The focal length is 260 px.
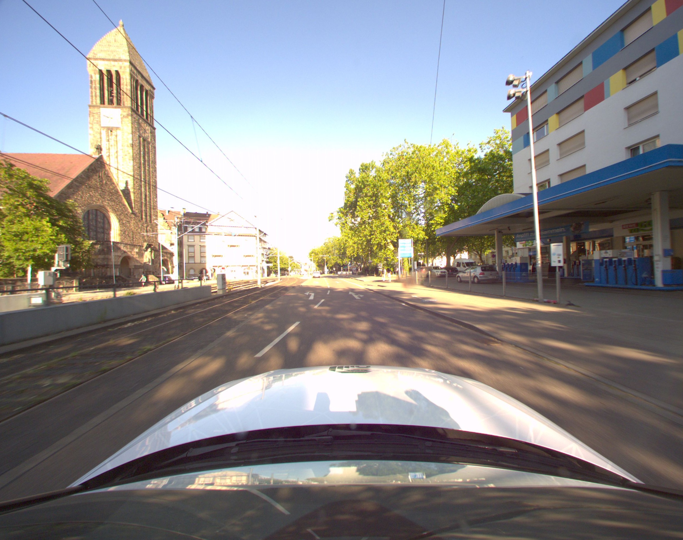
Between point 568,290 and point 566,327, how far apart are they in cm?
824

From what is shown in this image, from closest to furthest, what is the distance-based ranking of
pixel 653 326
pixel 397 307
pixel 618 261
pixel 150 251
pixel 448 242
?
pixel 653 326 → pixel 397 307 → pixel 618 261 → pixel 448 242 → pixel 150 251

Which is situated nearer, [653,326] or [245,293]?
[653,326]

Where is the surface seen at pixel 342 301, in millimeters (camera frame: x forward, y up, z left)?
(12019, -1520, 181)

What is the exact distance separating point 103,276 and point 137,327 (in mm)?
41705

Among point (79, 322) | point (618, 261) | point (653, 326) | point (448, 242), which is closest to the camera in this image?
point (653, 326)

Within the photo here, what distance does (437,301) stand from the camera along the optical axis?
10.6 m

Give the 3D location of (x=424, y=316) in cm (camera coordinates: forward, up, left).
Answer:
(816, -151, -250)

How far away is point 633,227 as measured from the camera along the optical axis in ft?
58.9

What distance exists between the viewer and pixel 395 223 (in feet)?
148

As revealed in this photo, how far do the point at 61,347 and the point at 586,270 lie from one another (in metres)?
21.8

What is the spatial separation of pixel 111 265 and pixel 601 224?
54.3 metres

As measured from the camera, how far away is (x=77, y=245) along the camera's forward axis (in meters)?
28.3

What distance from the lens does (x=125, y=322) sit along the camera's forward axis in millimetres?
7605

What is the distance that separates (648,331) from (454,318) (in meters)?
3.71

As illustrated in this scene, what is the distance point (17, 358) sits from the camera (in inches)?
180

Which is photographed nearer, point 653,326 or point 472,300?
point 653,326

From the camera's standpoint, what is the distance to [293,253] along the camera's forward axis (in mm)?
67880

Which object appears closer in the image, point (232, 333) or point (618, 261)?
point (232, 333)

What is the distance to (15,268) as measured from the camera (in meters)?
24.0

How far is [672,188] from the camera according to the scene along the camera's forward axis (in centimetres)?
1113

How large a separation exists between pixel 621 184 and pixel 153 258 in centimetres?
6621

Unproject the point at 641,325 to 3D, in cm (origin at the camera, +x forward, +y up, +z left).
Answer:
(548, -120, -634)
